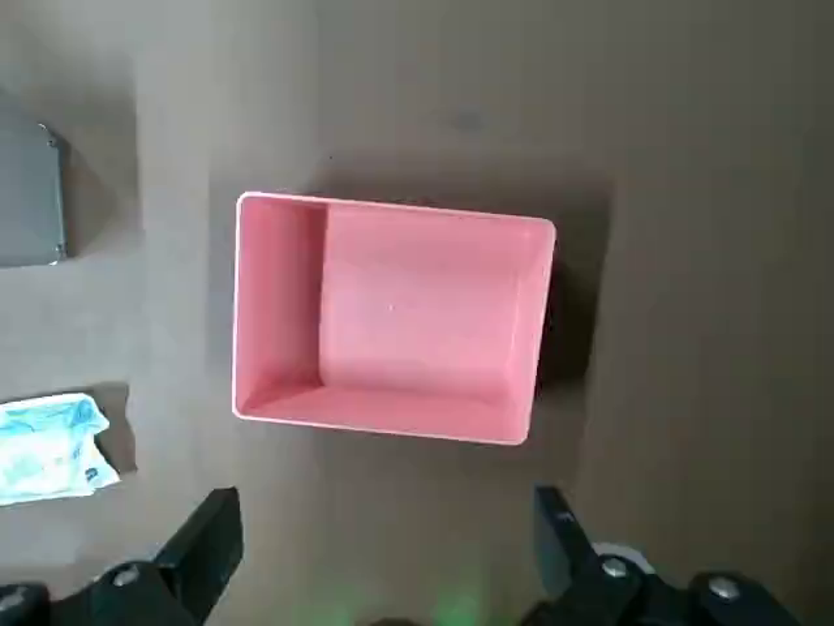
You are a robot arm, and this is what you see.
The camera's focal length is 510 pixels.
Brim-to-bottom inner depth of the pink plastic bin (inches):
3.8
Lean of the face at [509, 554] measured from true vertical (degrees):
90
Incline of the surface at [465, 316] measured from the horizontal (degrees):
1
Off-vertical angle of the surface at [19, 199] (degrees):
5
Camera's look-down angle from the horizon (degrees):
80
